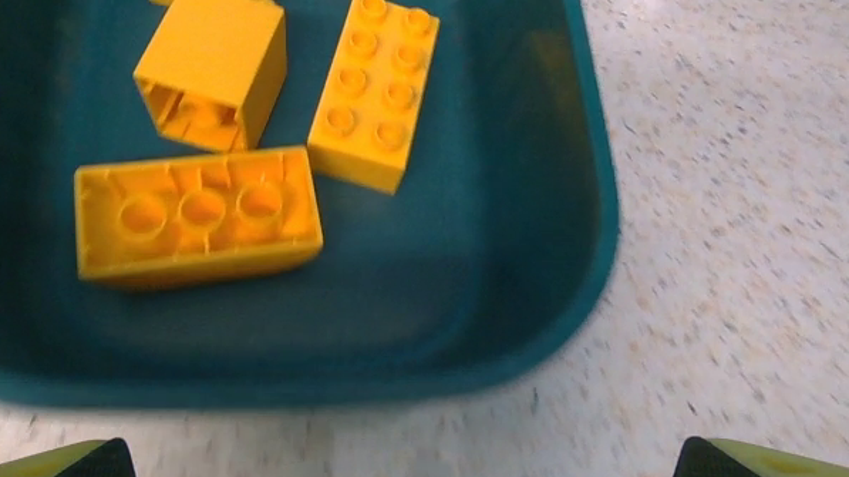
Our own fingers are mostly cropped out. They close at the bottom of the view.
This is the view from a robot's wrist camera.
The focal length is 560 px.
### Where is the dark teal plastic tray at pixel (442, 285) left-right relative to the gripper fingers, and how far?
About 0.5 in right, I think.

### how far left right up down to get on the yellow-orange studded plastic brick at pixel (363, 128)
Jog 0.5 in left and 1.3 in up.

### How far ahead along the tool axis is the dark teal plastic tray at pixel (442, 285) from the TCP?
3.7 in or so.

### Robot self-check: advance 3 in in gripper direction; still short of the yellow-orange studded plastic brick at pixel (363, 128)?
yes

